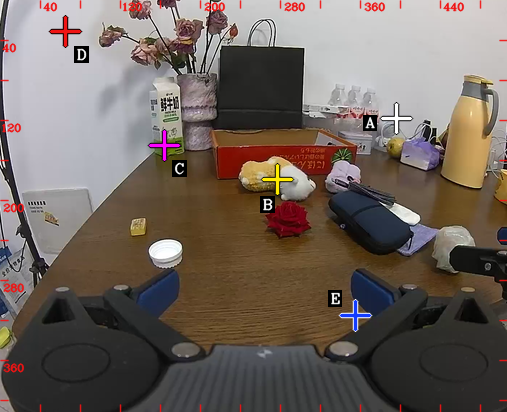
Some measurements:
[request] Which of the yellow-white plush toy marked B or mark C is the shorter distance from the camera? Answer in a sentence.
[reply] For the yellow-white plush toy marked B versus mark C, closer to the camera is the yellow-white plush toy marked B.
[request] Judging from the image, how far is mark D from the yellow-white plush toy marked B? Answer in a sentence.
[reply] The 3D distance between mark D and the yellow-white plush toy marked B comes to 102 centimetres.
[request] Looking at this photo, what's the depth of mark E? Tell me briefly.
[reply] From the lens, mark E is about 23 centimetres away.
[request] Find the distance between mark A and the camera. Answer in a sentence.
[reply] Relative to the camera, mark A sits at a depth of 91 centimetres.
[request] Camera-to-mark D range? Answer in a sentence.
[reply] The camera sees mark D at a depth of 68 centimetres.
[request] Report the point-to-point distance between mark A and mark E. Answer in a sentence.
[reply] The 3D distance between mark A and mark E comes to 93 centimetres.
